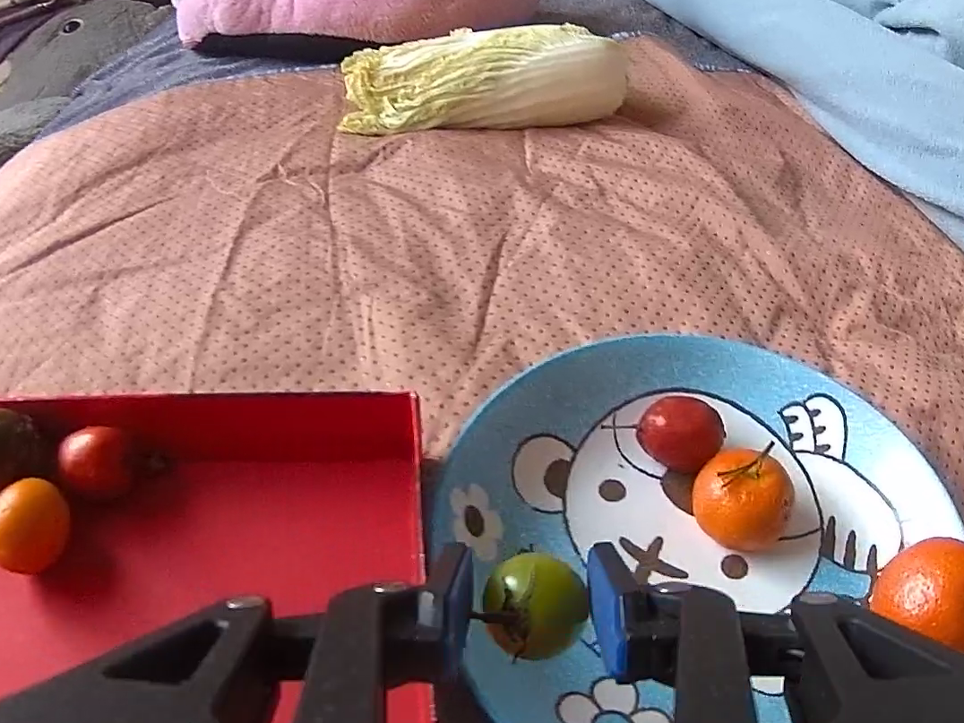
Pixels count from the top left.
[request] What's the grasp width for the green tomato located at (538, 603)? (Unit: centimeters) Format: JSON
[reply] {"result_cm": 2.3}
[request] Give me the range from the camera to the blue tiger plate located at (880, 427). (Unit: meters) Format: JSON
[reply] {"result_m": 0.255}
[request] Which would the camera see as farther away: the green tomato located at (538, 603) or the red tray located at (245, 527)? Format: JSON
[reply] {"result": "red tray"}
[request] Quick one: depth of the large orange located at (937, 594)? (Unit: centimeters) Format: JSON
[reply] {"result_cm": 13.8}
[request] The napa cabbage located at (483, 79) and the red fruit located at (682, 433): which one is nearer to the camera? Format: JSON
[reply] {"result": "red fruit"}
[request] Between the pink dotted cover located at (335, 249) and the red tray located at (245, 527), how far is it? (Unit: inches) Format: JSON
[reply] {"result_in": 6.9}
